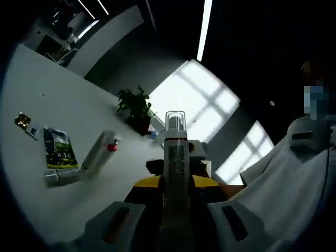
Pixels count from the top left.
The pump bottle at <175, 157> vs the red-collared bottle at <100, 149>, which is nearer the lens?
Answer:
pump bottle
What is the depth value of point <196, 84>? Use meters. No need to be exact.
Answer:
2.6
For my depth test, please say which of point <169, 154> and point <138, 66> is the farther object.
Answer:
point <138, 66>
